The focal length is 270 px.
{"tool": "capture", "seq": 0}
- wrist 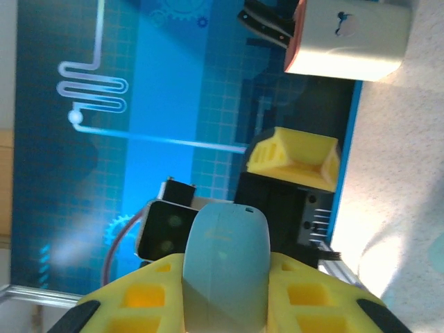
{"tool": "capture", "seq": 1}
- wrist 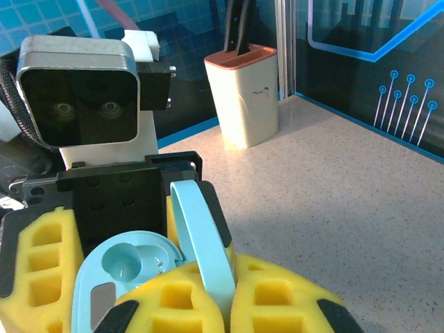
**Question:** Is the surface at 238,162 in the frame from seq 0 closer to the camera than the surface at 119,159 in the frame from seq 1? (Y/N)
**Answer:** N

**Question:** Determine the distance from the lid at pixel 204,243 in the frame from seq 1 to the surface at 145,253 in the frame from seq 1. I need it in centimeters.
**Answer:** 4.3 cm

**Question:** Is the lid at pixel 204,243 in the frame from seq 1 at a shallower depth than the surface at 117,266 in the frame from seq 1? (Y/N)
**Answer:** Y

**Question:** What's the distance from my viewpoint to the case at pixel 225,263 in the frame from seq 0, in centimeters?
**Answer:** 7.5 cm

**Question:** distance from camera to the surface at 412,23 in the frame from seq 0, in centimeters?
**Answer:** 49.7 cm

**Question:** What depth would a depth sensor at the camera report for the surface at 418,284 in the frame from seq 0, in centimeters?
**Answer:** 39.2 cm

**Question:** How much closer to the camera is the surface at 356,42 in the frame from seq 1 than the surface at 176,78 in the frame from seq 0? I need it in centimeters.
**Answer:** 12.9 cm

